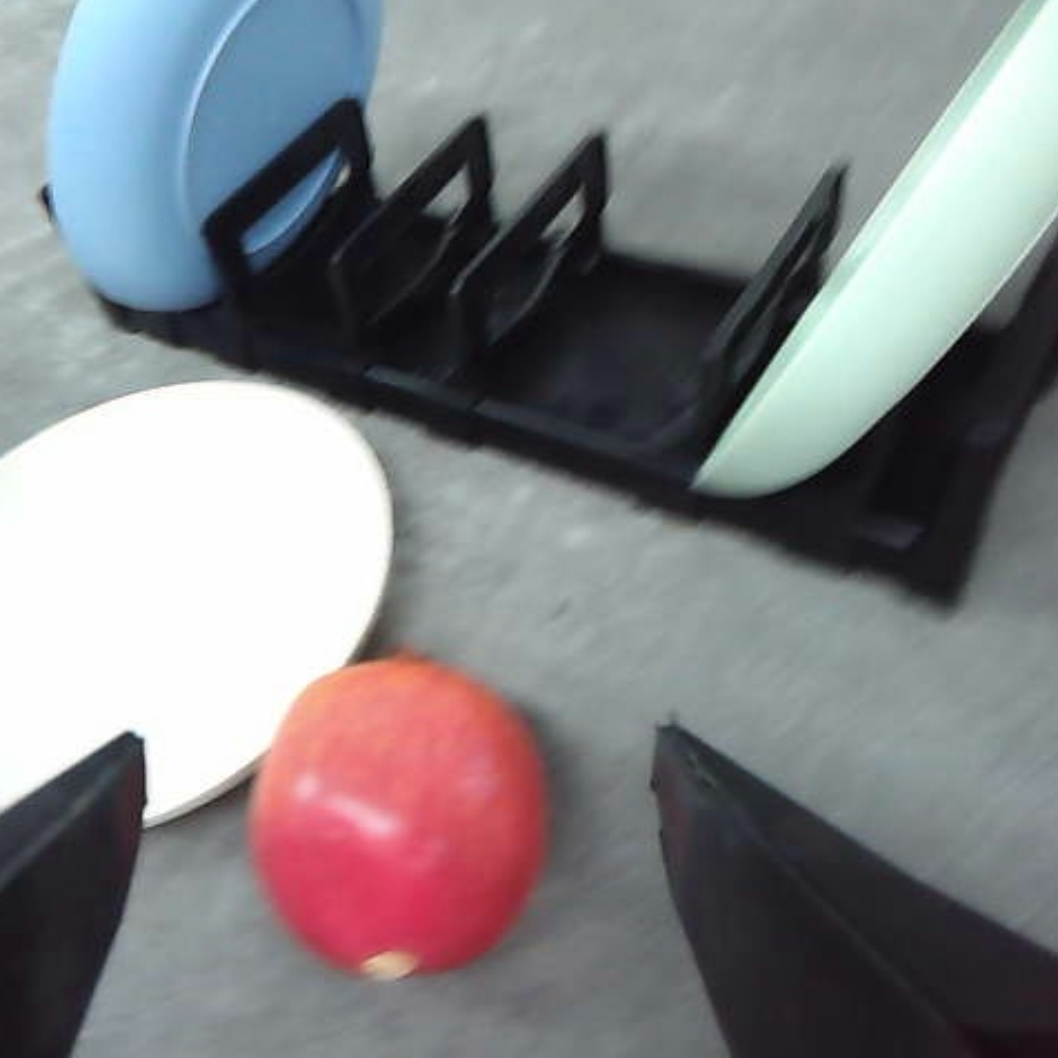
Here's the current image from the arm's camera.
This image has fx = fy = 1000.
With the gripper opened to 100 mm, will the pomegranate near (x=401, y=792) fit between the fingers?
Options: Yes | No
Yes
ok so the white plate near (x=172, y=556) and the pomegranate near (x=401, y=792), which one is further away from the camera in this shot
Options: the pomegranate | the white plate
the white plate
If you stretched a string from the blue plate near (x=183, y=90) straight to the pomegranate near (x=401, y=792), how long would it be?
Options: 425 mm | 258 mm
258 mm
